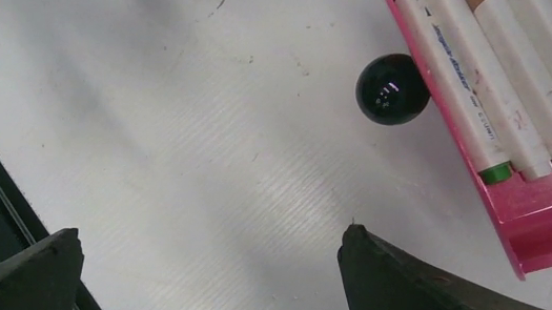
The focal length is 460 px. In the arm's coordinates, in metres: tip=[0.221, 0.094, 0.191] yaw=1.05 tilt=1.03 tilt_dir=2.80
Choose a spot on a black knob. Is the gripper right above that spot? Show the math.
Black knob: at (391, 88)
Going straight down, the gripper lands at: (286, 239)
Offset right in the image ~ 0.064 m
Offset up in the image ~ 0.062 m
Image right, in the arm's axes = (cos(yaw), sin(yaw)) = (cos(1.05), sin(1.05)) = (0.498, 0.867)
Image up, in the arm's axes = (-sin(yaw), cos(yaw)) = (-0.867, 0.498)
Move = offset right * image right + offset up * image up = 0.064 * (0.498, 0.867) + 0.062 * (-0.867, 0.498) = (-0.022, 0.086) m
Goal = tip + move = (0.221, 0.094) + (-0.022, 0.086) = (0.199, 0.180) m
Length of the move = sqrt((-0.022)**2 + 0.086**2) = 0.089 m
Lined up (within 0.02 m)? 0.089 >= 0.02, so no
